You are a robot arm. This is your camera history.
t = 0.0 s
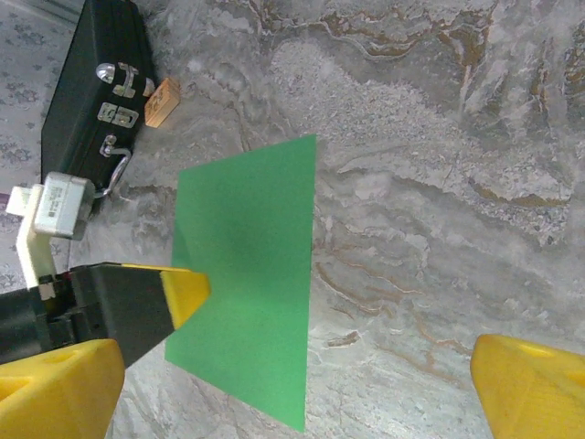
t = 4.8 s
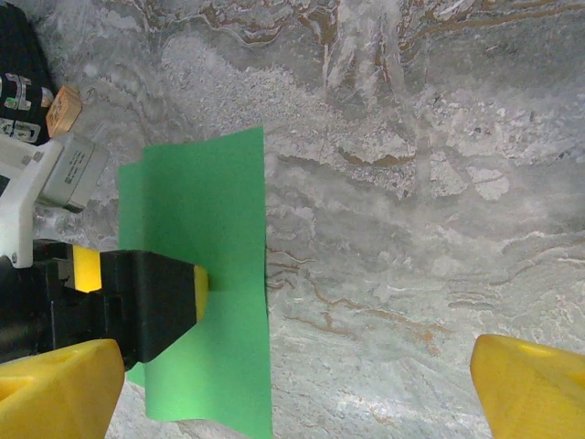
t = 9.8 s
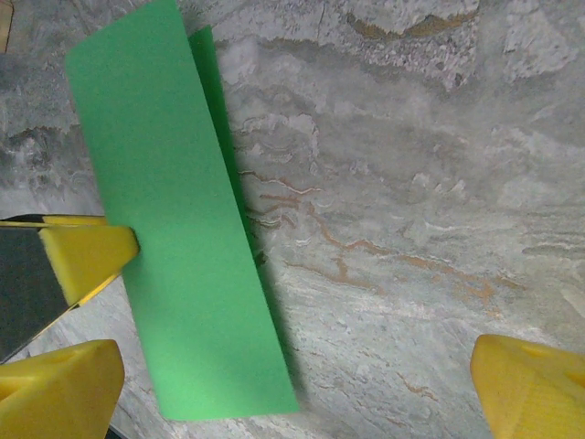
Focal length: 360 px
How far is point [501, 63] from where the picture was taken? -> 9.3 cm.
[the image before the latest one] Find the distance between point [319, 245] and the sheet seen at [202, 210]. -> 10.3 cm.
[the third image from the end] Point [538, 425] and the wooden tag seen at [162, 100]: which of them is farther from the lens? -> The wooden tag seen at [162, 100].
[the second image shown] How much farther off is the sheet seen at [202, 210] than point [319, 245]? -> 6.2 cm.
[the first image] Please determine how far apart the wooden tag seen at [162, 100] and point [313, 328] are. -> 31.0 cm.
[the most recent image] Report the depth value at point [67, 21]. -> 24.2 cm.
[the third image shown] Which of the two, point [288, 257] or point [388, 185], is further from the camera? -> Point [288, 257].
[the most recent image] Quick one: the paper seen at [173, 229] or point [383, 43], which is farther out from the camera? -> The paper seen at [173, 229].
